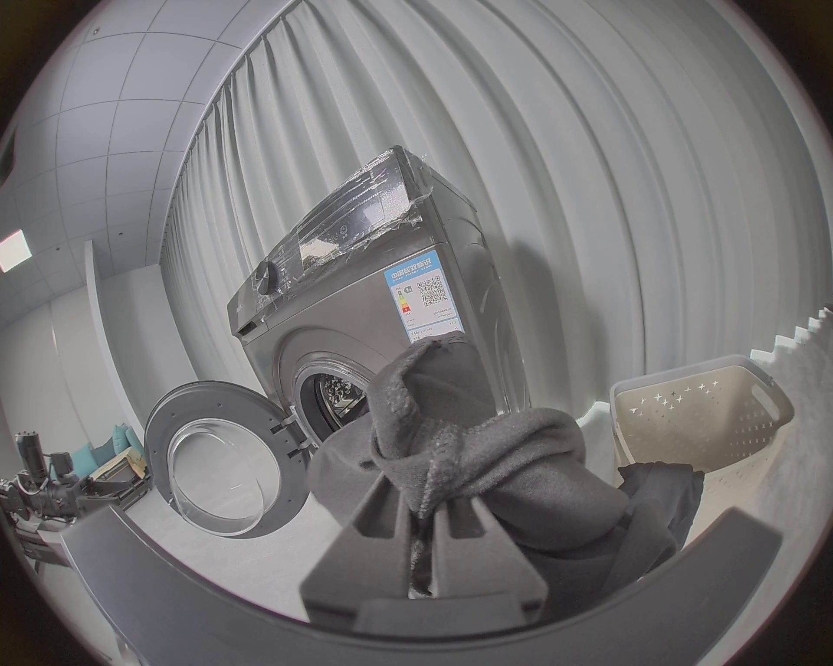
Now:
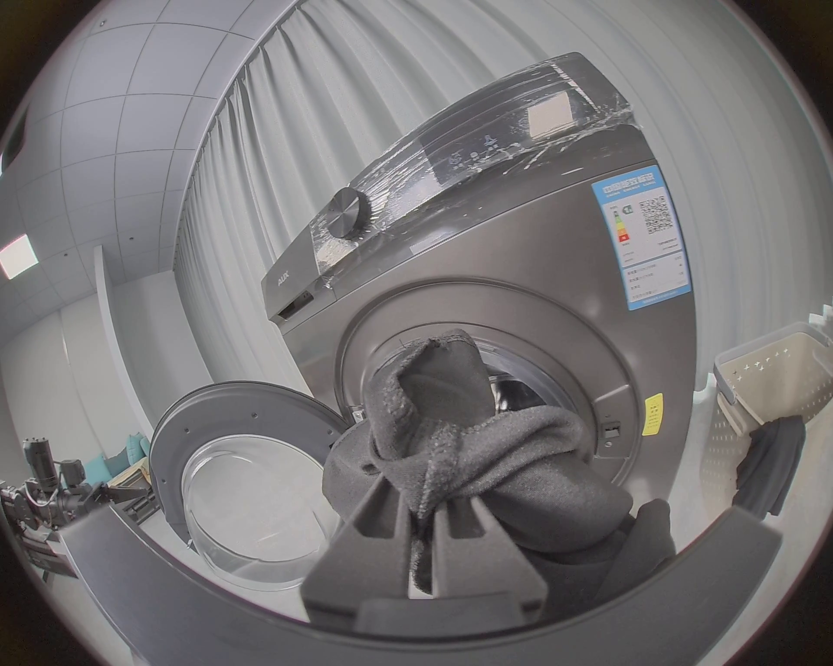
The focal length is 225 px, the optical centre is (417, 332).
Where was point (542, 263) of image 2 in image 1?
[362, 325]
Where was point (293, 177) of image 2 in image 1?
[266, 193]
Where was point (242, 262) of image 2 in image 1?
[223, 265]
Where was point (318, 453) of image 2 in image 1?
[263, 434]
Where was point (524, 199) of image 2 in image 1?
[347, 283]
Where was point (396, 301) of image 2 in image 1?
[299, 335]
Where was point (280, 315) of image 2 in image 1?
[239, 333]
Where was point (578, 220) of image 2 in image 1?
[377, 298]
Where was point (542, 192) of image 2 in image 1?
[356, 279]
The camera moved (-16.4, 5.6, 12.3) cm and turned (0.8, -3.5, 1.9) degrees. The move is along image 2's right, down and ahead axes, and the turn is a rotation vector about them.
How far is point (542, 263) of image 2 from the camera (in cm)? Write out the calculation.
In image 1: (362, 325)
Lens distortion: too large to triangulate
Depth by eye ≈ 17.4 cm
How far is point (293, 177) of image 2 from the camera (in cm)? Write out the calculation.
In image 1: (266, 193)
Lens distortion: too large to triangulate
Depth by eye ≈ 87.2 cm
